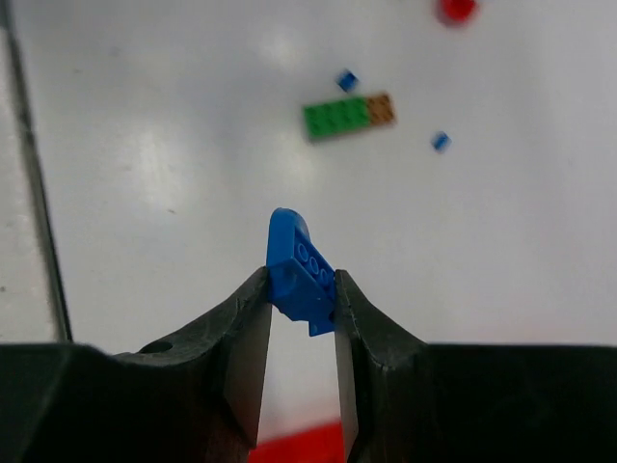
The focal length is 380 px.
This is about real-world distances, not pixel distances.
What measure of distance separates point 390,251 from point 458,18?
26.0 centimetres

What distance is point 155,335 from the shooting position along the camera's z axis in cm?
36.3

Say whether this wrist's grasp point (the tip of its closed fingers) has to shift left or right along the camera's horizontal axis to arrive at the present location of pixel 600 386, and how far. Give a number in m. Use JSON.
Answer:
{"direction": "right", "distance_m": 0.029}

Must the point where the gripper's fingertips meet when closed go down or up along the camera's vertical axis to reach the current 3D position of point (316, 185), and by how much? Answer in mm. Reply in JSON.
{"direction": "up", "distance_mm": 63}

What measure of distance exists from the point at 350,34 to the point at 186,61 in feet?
0.56

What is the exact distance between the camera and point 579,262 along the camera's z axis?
0.43 meters

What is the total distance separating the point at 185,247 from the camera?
0.37m

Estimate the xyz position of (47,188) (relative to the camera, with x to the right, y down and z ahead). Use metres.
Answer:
(-0.253, -0.039, 0.353)

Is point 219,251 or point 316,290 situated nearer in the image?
point 316,290

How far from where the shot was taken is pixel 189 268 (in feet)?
1.21

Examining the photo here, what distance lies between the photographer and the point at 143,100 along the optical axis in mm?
366

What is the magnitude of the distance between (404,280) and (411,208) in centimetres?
7.6

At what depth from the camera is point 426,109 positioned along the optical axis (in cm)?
40.6

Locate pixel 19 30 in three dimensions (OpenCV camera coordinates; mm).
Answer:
(-279, -187, 353)

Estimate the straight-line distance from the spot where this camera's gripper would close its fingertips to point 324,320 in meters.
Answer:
0.02

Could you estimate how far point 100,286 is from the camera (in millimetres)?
357

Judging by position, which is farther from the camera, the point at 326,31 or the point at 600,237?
the point at 600,237

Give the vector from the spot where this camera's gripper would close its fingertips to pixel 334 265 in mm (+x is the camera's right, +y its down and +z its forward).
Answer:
(23, 18, 239)

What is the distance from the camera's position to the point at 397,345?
7.5 centimetres

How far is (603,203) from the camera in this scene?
17.01 inches

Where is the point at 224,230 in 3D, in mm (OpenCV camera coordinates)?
(-91, 0, 374)

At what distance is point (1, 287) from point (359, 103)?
37.7cm

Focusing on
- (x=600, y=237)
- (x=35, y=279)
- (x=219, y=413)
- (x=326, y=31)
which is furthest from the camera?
(x=600, y=237)

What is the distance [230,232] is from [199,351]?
1.021ft

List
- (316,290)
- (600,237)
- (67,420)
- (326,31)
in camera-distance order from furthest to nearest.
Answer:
(600,237) > (326,31) > (316,290) > (67,420)

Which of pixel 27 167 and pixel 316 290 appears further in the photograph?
pixel 27 167

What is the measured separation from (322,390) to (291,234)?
0.30 metres
